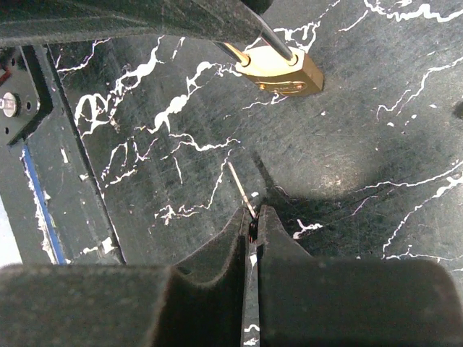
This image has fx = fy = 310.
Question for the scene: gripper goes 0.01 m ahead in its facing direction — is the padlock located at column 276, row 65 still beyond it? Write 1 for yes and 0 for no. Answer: 1
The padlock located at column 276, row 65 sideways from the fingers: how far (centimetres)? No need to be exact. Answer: Just about 1 cm right.
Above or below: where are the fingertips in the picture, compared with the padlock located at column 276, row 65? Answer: In the picture, the fingertips are below the padlock located at column 276, row 65.
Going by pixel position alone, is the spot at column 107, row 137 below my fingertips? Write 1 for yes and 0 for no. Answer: 0.
